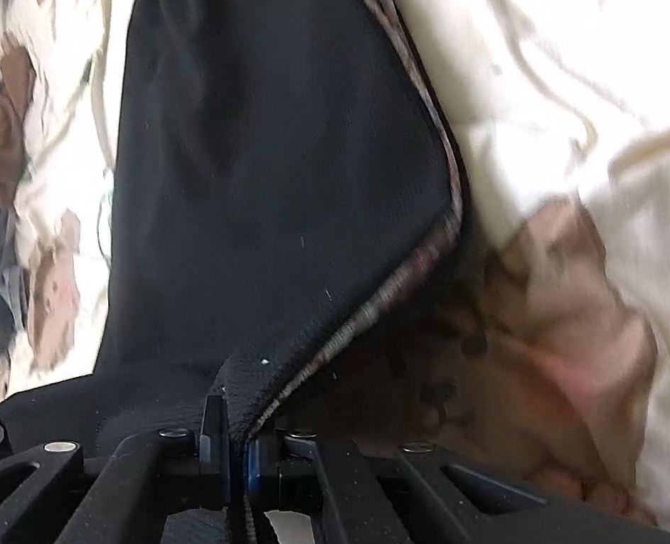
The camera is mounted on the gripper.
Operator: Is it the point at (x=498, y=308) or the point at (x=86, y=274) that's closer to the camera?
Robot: the point at (x=498, y=308)
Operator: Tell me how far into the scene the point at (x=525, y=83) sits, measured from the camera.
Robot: approximately 214 millimeters
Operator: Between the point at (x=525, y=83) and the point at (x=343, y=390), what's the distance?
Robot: approximately 160 millimeters
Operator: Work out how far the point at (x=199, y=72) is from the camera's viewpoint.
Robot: approximately 339 millimeters
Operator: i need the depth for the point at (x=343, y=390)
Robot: approximately 236 millimeters
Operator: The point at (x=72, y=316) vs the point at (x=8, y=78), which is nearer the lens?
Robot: the point at (x=72, y=316)
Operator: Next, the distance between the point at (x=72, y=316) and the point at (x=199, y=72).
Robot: approximately 325 millimeters
